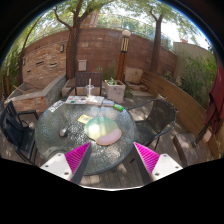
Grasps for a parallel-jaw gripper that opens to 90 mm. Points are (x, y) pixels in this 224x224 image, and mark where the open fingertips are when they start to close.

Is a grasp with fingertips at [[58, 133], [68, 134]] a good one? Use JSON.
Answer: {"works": true}

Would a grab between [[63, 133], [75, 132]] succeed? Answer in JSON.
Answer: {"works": false, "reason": "finger_hits_object"}

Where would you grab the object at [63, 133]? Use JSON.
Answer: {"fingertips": [[58, 131], [69, 133]]}

